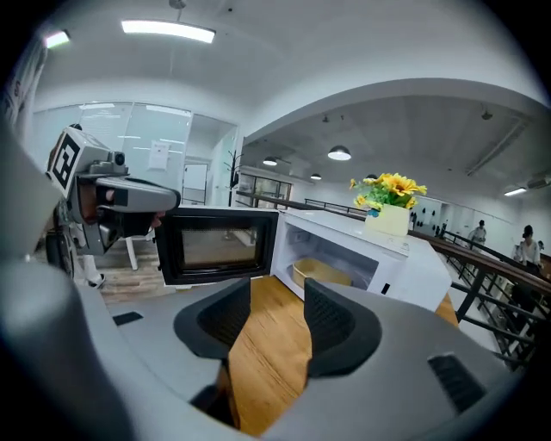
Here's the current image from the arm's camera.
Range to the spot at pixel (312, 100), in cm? roughly 127.0 cm
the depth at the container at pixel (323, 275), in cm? roughly 41.8 cm
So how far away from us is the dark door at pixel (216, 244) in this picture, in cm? roughly 35.7 cm
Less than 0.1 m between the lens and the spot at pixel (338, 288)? yes
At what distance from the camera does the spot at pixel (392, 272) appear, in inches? roughly 7.2 in
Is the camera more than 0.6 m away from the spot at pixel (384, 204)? no
